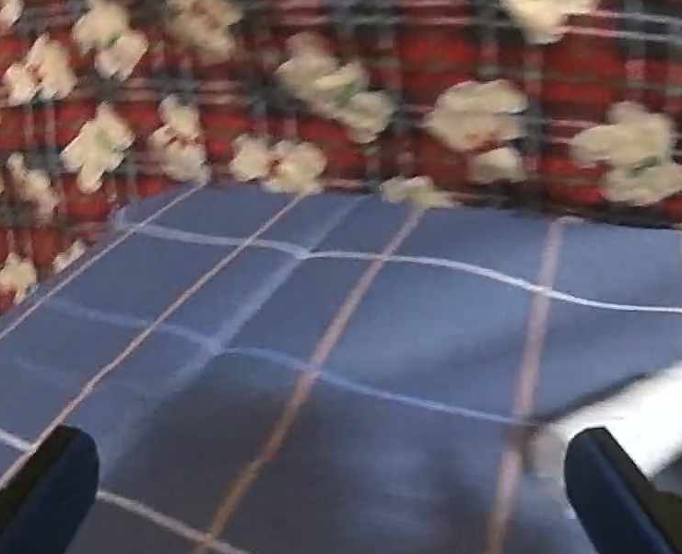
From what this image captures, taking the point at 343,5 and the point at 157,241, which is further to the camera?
the point at 157,241

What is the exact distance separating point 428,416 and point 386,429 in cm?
1.8

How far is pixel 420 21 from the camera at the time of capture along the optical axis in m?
0.297

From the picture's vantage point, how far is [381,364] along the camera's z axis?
246 millimetres

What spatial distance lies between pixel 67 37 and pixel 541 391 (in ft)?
1.481

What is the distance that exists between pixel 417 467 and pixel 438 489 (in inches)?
0.48

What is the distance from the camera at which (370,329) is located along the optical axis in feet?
0.873

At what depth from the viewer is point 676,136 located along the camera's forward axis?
28.5cm

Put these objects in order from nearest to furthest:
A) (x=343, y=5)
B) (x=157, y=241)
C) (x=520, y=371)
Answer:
(x=520, y=371), (x=343, y=5), (x=157, y=241)

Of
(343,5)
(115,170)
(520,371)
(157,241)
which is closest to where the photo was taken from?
(520,371)

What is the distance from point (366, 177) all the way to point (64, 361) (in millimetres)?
240

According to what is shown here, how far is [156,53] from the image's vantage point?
393mm

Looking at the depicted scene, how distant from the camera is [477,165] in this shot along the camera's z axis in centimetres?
35.1

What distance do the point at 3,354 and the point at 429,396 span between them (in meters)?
0.217

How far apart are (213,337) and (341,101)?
0.594 ft

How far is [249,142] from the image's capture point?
415mm

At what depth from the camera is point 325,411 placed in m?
0.223

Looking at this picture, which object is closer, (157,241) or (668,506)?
(668,506)

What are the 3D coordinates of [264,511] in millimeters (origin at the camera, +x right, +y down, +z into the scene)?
(-27, 82, 183)

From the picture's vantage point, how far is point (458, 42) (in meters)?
0.298

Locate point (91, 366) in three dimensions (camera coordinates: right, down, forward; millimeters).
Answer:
(-119, 43, 249)

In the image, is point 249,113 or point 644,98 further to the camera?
point 249,113

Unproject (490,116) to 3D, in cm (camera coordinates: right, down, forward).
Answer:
(9.1, -9.7, 32.3)
